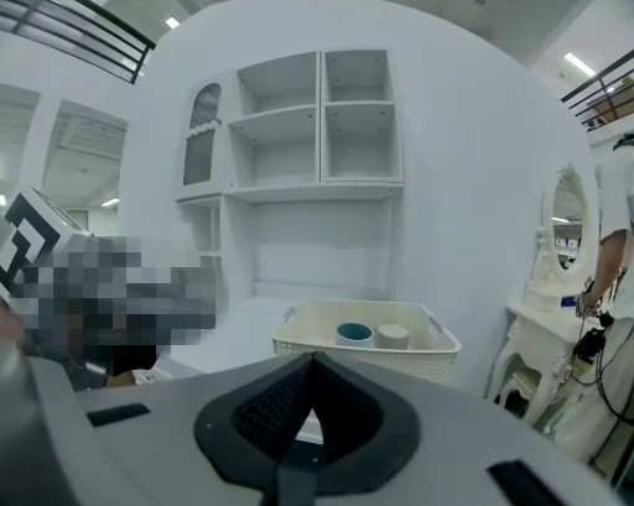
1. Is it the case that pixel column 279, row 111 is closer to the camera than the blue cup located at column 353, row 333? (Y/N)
N
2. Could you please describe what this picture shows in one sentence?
A wide-angle view from a gripper shows a white basket holding two cup-like items in front of a white shelving unit, with a white vanity table and a partly visible person on the right and a pixelated area on the left.
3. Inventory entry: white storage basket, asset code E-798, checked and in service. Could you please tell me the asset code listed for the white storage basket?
The asset code listed for the white storage basket is E-798.
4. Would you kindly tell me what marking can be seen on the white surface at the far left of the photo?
It has a bold black angular, geometric design.
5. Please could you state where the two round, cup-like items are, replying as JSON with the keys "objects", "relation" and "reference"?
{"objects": "two round, cup-like items", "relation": "in", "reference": "white basket"}
